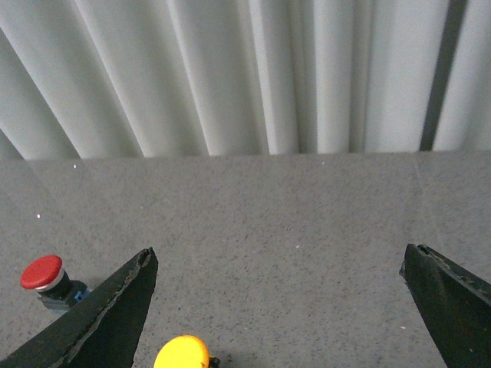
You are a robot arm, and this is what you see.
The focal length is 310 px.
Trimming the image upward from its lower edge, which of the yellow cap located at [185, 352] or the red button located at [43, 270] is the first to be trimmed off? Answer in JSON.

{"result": "the yellow cap"}

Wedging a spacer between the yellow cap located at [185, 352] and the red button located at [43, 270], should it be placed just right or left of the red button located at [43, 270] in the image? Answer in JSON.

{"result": "right"}

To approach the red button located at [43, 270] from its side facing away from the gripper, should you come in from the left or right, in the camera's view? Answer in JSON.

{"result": "left"}

